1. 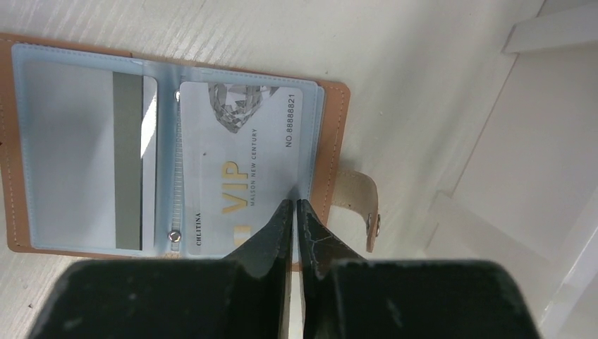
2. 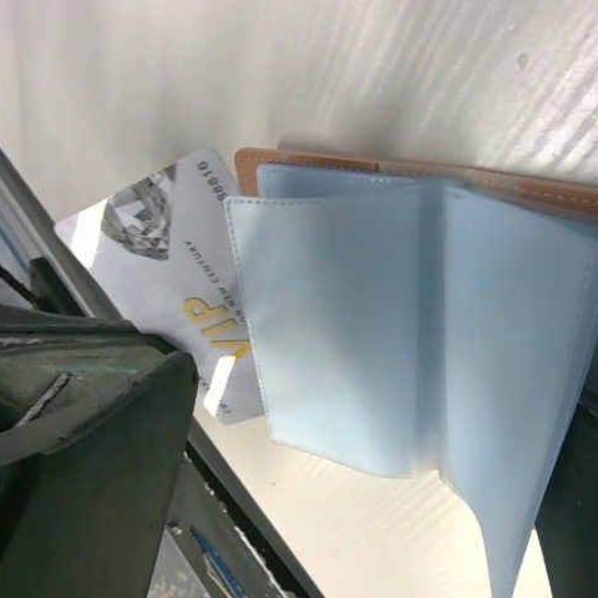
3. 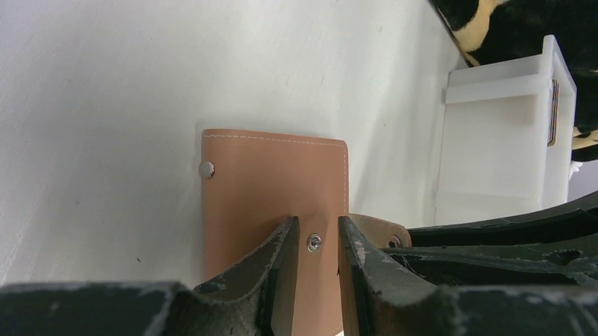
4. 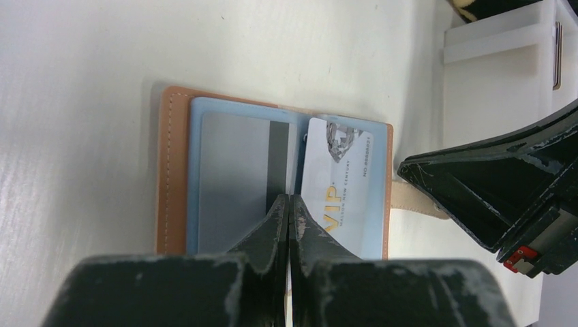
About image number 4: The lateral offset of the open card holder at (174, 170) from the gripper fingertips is 0.047 meters left.
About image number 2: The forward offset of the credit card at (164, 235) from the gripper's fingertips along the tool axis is 0.024 meters.
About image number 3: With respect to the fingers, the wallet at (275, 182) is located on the left.
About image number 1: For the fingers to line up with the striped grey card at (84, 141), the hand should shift 0.096 meters left.
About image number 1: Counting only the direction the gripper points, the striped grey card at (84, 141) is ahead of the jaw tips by 0.016 meters.
